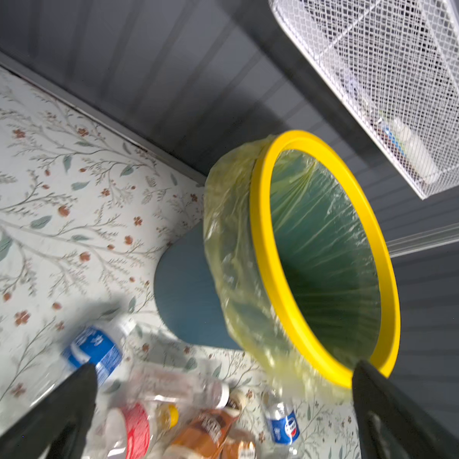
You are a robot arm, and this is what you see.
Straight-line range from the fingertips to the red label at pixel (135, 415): 32.1 cm.
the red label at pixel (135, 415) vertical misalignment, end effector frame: Down 26.5 cm.
